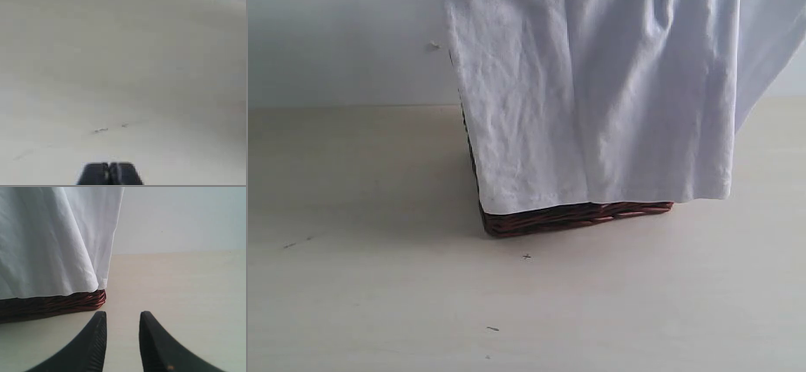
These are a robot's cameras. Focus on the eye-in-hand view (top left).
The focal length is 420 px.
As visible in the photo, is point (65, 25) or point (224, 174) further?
point (65, 25)

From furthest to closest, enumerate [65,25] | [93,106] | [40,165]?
[65,25], [93,106], [40,165]

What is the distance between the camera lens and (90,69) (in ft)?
1.502

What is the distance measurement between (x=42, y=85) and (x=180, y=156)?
0.154m

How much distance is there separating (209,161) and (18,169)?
165 mm

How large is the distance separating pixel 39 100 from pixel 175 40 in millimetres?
215

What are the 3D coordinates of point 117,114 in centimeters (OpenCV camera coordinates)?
(-0.5, 2.1, 40.5)

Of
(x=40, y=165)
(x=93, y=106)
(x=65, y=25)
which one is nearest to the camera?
(x=40, y=165)

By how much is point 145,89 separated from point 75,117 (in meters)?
0.090

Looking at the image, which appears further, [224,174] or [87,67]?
[87,67]

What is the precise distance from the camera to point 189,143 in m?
0.389

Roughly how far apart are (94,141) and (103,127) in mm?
20

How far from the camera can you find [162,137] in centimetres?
39.0

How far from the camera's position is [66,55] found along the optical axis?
18.62 inches

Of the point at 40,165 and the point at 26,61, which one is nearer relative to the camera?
the point at 40,165

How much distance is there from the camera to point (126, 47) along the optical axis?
507 mm

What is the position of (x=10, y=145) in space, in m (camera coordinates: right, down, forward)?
(-0.095, 0.044, 0.351)

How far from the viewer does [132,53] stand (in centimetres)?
49.8

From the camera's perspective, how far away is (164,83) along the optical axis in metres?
0.460

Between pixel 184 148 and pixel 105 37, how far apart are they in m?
0.195

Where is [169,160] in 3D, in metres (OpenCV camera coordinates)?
(0.040, 0.059, 0.368)

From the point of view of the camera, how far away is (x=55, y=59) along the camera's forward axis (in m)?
0.463

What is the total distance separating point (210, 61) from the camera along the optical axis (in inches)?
20.10
